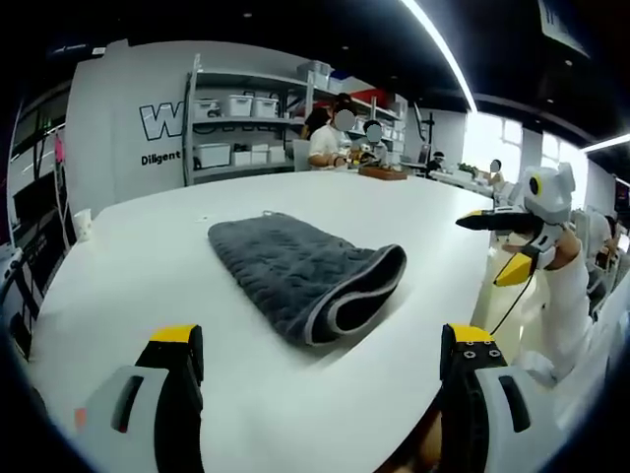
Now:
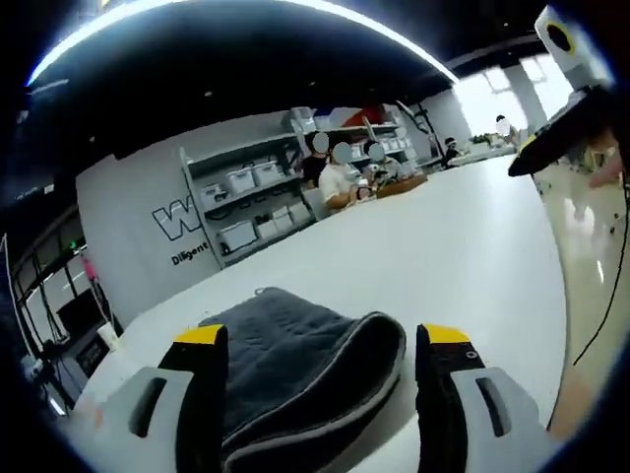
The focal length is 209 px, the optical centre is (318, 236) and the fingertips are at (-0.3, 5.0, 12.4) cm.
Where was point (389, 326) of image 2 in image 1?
[398, 254]
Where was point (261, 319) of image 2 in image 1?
[287, 233]
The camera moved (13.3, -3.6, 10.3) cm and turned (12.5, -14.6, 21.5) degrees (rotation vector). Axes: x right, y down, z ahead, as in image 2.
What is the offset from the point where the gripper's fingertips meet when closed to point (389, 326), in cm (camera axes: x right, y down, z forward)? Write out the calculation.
Same point in image 1: (398, 254)
Lens distortion: large, but it has little effect on this depth
Without the rotation = (398, 254) rotated by (-12.5, 14.6, -21.5) degrees = (481, 259)
Shift in x = 481 - 389 = 92 px
Pixels from centre = 481 - 318 = 163 px
Depth = (focal length * move right - pixels from centre * move ahead) / shift = (209 * 13.3 - 163 * 10.3) / 92 = (2779.7 - 1678.9) / 92 = 1100.8 / 92 = 12.0 cm
Right of the camera ≈ 4.5 cm
Down from the camera ≈ 5.8 cm
From the fingertips = (right, down, depth) - fingertips = (4.5, 5.8, 12.0) - (-0.3, 5.0, 12.4) = (4.8, 0.8, -0.4) cm
Is that point where the fingertips would close? maybe
